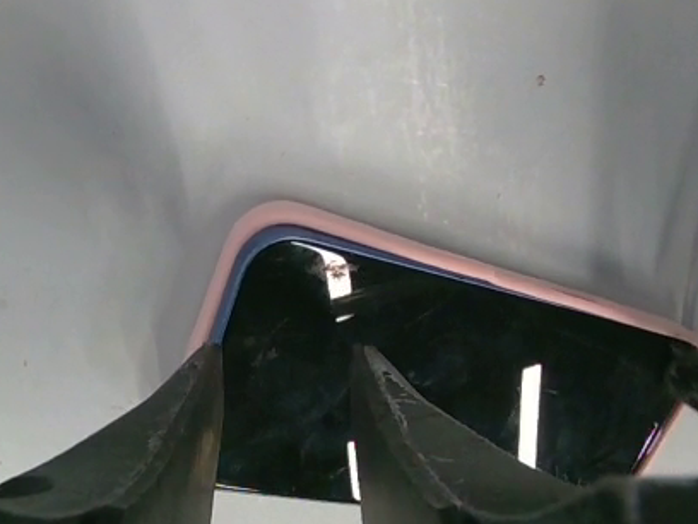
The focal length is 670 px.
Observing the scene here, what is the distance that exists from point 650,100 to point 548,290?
5.6 centimetres

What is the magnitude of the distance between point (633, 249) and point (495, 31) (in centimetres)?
7.7

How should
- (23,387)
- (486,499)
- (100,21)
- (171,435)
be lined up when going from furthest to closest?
(23,387) > (100,21) > (171,435) > (486,499)

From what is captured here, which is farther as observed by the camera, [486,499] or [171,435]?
[171,435]

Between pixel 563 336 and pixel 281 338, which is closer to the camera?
pixel 281 338

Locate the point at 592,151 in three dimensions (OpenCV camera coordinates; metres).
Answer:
(0.064, -0.029, 0.183)

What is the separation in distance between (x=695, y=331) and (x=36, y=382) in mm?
195

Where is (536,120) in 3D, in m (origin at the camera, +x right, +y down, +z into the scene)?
(0.047, -0.036, 0.176)

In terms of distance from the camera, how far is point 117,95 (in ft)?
0.484

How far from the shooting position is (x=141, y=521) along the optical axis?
6.9 centimetres

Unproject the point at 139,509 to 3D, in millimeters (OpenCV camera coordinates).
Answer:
(-22, 26, 68)

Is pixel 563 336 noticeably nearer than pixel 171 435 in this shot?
No

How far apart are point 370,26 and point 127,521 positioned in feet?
0.412

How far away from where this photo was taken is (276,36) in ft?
0.499

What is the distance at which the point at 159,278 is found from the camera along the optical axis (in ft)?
0.542

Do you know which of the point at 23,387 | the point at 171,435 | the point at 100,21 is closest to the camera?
the point at 171,435

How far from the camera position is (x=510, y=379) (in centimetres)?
18.7

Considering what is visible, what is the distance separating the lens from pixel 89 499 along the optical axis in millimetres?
66

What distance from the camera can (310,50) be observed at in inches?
6.11

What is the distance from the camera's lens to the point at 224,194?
162 millimetres

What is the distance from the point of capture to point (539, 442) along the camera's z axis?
0.201 m

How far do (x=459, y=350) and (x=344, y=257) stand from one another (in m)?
0.043

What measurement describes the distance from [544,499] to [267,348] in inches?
3.88
